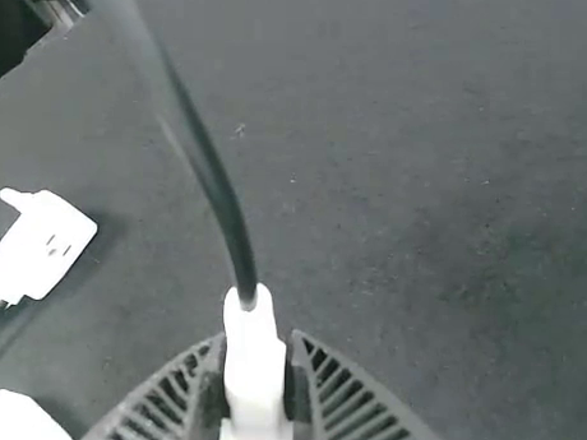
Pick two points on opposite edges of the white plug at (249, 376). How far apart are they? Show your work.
Actual size ~ 1.3 cm
Endpoints: (223, 376), (283, 376)
Size in the image = 283 - 223 = 60 px
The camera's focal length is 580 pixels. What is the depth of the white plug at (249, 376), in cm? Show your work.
Distance = focal length * actual size / size in the image = 580 * 1.3 / 60 = 12.6 cm
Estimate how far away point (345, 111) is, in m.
0.278
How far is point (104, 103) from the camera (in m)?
0.332
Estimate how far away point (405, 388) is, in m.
0.220
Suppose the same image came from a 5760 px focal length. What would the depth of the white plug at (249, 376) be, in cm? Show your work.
Distance = focal length * actual size / size in the image = 5760 * 1.3 / 60 = 124.8 cm
